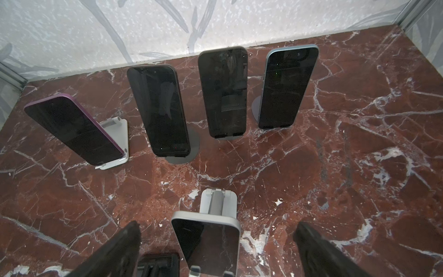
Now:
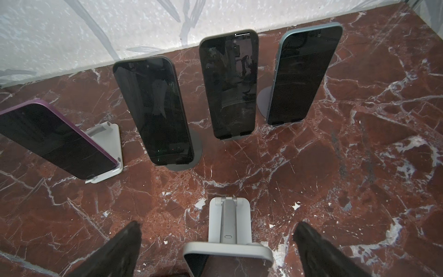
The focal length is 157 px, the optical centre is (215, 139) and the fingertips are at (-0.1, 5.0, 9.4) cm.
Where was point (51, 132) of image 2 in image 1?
[72, 123]
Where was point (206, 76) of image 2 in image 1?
[205, 83]
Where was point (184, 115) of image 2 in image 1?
[183, 115]
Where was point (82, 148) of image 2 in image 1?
[96, 138]
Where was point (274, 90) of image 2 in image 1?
[263, 98]
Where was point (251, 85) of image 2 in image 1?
[246, 93]
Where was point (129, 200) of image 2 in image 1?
[132, 187]
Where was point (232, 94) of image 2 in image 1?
[233, 100]
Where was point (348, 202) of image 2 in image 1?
[325, 202]
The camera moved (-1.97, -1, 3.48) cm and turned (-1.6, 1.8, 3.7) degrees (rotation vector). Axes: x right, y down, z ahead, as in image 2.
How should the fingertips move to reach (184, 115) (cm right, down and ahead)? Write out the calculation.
Match in image 1: (183, 115)
Lens distortion: small
Without the rotation = (183, 115) rotated by (1.6, -1.8, -3.7) degrees = (176, 113)
Shift in x = 176 - 184 = -8 px, too small to triangulate
Depth ≈ 20.7 cm
Right of the camera ≈ -4.2 cm
Down from the camera ≈ -2.9 cm
Offset = (right, down, depth) - fingertips = (-4.2, -2.9, 20.7) - (-0.1, 5.0, 9.4) = (-4.1, -7.9, 11.3) cm
Between the fingers? no
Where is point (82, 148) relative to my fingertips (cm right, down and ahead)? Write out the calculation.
Match in image 1: (96, 138)
Lens distortion: small
Without the rotation = (96, 138) rotated by (1.6, -1.8, -3.7) degrees = (88, 142)
Shift in x = 88 - 82 = 6 px, too small to triangulate
Depth ≈ 24.6 cm
Right of the camera ≈ -21.0 cm
Down from the camera ≈ 1.3 cm
Offset = (right, down, depth) - fingertips = (-21.0, 1.3, 24.6) - (-0.1, 5.0, 9.4) = (-20.9, -3.7, 15.2) cm
Between the fingers? no
